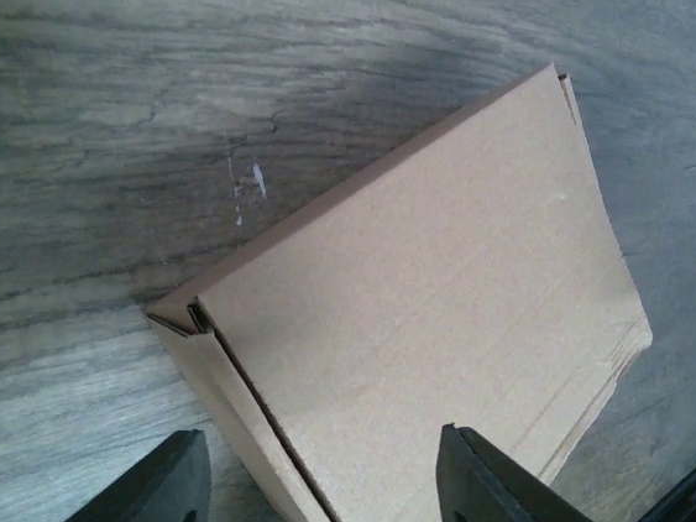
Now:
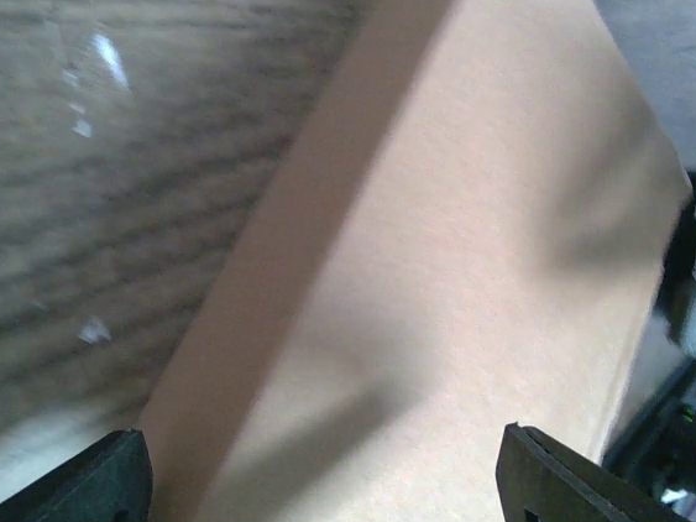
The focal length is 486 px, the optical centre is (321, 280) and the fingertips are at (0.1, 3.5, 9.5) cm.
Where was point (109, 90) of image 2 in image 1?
[255, 197]
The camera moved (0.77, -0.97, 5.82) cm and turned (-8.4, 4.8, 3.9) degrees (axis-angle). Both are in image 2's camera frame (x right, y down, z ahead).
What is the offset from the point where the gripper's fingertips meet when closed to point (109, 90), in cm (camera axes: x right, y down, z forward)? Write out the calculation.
In image 1: (255, 197)
Lens distortion: small
Without the rotation = (255, 197) rotated by (8.4, -4.8, -3.9) degrees = (201, 126)
Shift in x = 201 - 109 = 92 px
Pixels from centre = 201 - 321 = -120 px
Depth = (focal length × move right - pixels from centre × move ahead) / shift = (486 × 0.77 - (-120) × 5.82) / 92 = (374.22 - (-698.4)) / 92 = 1072.62 / 92 = 11.7 cm
Right of the camera = (x - centre x) × depth / focal length = (109 - 321) × 11.7 / 486 = -5.1 cm
Down from the camera = (y - centre y) × depth / focal length = (90 - 280) × 11.7 / 486 = -4.6 cm
Offset = (right, down, depth) - fingertips = (-5.1, -4.6, 11.7) - (0.1, 3.5, 9.5) = (-5.2, -8.1, 2.2) cm
Between the fingers? no
